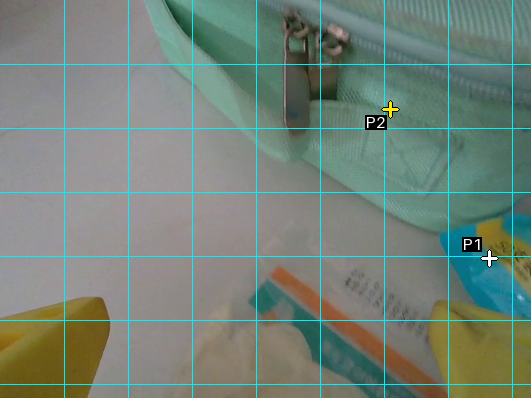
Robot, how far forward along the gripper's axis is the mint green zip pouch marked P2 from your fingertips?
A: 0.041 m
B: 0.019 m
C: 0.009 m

A

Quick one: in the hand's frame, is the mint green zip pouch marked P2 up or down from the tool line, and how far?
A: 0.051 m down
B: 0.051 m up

B

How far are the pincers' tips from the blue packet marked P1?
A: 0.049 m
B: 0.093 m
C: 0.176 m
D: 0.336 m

B

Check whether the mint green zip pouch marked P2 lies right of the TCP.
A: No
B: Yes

B

